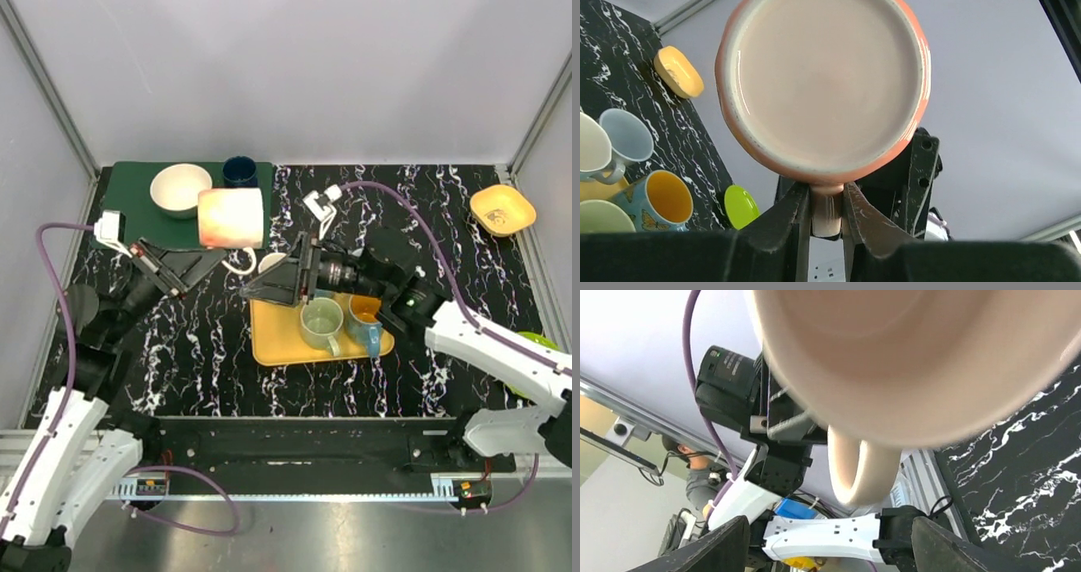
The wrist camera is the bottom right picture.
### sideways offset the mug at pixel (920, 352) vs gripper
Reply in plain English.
The lateral offset of the mug at pixel (920, 352) from the gripper fingertips is 3.4 centimetres to the right.

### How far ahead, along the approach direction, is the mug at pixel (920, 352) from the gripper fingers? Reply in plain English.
The gripper's remaining advance to be level with the mug at pixel (920, 352) is 3.2 centimetres.

